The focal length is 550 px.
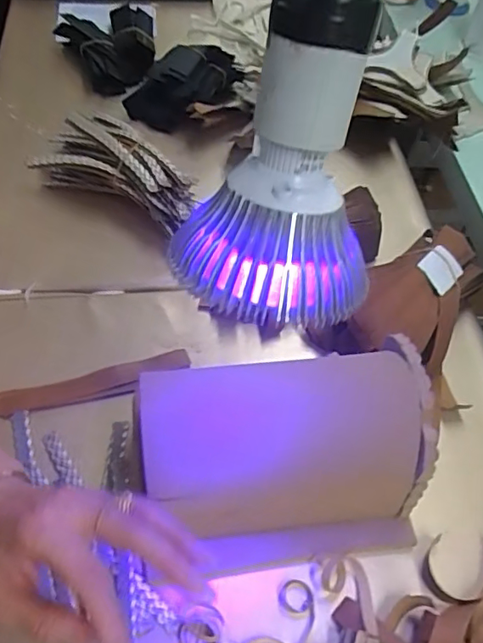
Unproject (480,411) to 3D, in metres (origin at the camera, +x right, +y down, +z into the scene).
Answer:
(0.216, 0.082, 0.484)

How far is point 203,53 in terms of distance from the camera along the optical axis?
2.341ft

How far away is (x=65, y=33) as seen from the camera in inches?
29.31

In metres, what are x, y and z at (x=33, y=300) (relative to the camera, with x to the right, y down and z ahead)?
(-0.199, -0.019, 0.530)

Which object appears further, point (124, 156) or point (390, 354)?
point (124, 156)

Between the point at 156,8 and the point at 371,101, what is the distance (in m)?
0.359

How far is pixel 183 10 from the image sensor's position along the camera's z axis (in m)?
0.804

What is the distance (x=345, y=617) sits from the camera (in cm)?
38.5

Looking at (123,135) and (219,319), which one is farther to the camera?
(123,135)

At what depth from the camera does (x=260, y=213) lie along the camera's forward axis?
21.9cm

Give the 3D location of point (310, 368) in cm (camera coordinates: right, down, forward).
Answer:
(5.0, 3.5, 39.3)

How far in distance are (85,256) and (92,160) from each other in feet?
0.331

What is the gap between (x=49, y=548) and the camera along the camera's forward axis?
259 millimetres

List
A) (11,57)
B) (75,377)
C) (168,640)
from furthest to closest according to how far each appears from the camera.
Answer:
1. (11,57)
2. (75,377)
3. (168,640)

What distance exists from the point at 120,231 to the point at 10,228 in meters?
0.118

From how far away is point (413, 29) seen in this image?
2.323 feet

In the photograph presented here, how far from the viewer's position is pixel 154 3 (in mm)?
811

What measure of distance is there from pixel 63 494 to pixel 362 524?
9.23 inches

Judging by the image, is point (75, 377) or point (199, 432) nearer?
point (199, 432)

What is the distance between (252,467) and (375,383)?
0.104m

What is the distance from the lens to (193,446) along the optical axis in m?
0.367

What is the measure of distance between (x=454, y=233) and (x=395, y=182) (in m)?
0.156

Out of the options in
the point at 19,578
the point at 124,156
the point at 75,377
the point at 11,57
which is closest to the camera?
the point at 19,578
